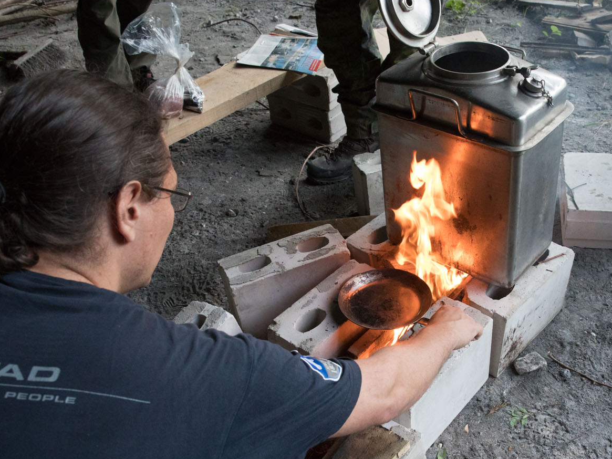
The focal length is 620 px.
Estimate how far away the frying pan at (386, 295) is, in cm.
243.6
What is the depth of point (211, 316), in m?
2.324
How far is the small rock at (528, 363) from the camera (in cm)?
272.9
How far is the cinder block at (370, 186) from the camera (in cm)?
346.9
